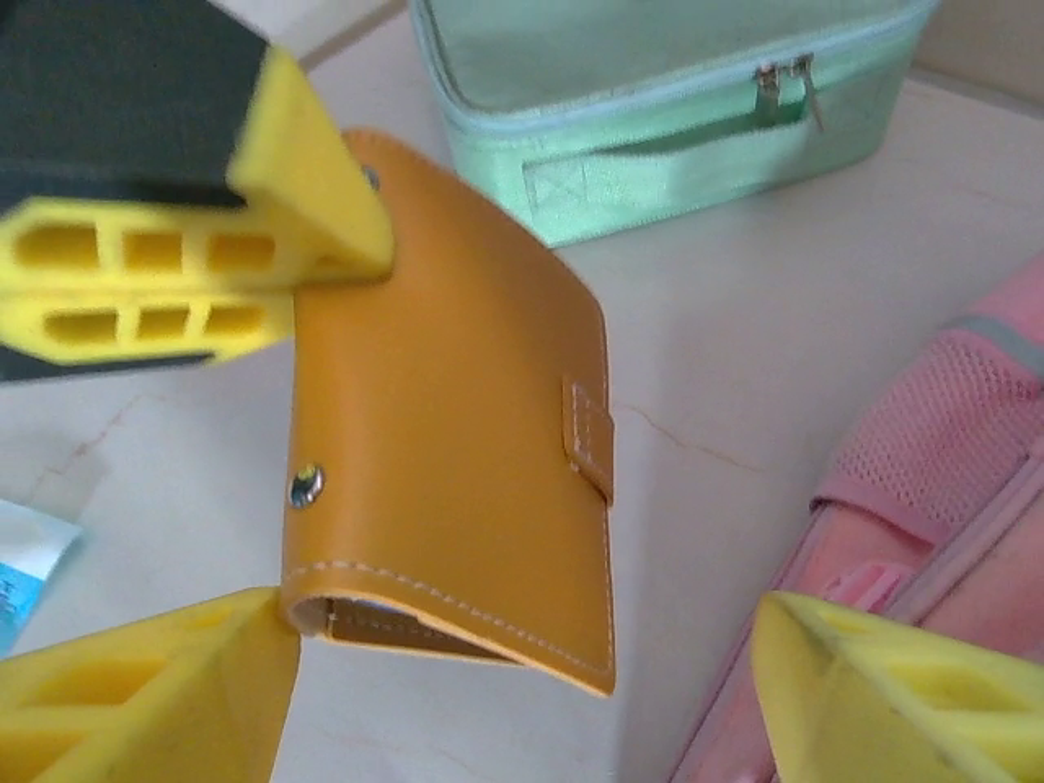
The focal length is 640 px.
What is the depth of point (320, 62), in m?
0.53
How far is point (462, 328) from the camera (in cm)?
12.1
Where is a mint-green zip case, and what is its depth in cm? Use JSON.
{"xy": [653, 98], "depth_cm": 29.4}
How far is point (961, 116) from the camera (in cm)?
37.5
